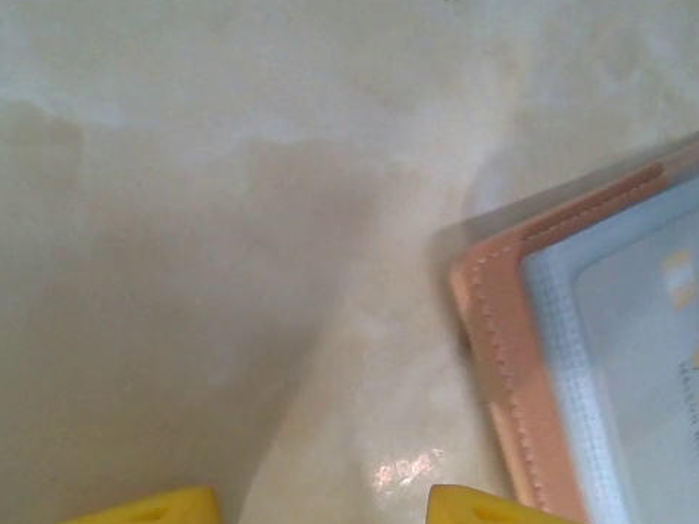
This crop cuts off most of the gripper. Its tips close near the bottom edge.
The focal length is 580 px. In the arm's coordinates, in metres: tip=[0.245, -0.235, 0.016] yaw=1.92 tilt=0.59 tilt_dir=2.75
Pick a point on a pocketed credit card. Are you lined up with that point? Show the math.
Pocketed credit card: at (673, 296)
Going straight down, the gripper lands at: (306, 499)
Offset right in the picture: about 0.077 m
Offset up in the picture: about 0.035 m
Picture right, in the arm's axes = (cos(yaw), sin(yaw)) = (cos(1.92), sin(1.92)) = (-0.342, 0.940)
Picture up, in the arm's axes = (-sin(yaw), cos(yaw)) = (-0.940, -0.342)
Move = offset right * picture right + offset up * picture up = 0.077 * (-0.342, 0.940) + 0.035 * (-0.940, -0.342) = (-0.059, 0.060) m
Target = tip + move = (0.245, -0.235) + (-0.059, 0.060) = (0.186, -0.175) m
Distance to move = sqrt((-0.059)^2 + 0.060^2) = 0.084 m
Lined up (within 0.02 m)? 0.084 >= 0.02, so no
